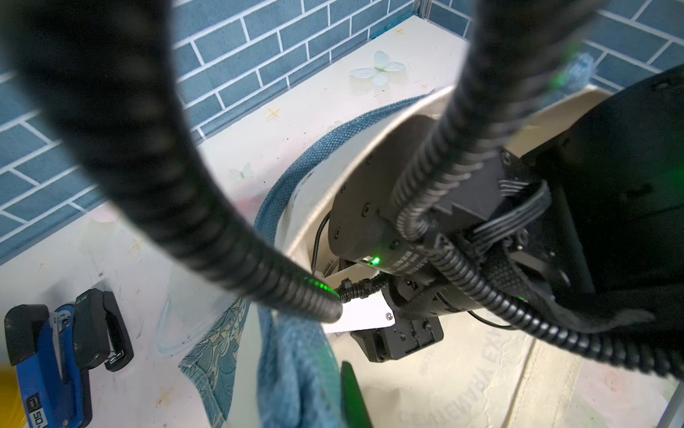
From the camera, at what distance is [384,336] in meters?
0.187

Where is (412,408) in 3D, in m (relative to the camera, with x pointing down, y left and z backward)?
(0.191, -0.090, -0.273)

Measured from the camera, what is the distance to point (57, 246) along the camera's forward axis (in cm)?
38.6

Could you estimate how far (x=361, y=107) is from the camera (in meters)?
0.483

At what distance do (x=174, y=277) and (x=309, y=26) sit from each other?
51.4cm

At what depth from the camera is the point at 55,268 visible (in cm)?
37.1

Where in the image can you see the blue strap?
(296, 370)

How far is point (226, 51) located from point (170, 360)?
0.470m

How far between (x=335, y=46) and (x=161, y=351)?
2.128 ft

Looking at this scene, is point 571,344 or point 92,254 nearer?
point 571,344

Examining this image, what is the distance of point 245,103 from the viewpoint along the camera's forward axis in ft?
1.669

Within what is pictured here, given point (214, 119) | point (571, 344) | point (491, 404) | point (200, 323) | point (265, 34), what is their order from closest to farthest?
1. point (571, 344)
2. point (491, 404)
3. point (200, 323)
4. point (265, 34)
5. point (214, 119)

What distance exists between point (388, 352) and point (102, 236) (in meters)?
0.475

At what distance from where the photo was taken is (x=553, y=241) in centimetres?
8.9

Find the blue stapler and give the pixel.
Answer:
[45, 362]

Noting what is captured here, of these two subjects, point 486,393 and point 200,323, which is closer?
point 486,393

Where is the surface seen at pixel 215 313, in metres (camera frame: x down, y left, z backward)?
(0.108, 0.164, -0.330)

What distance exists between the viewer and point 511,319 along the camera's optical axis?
8.0 centimetres

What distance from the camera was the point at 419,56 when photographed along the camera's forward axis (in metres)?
0.545
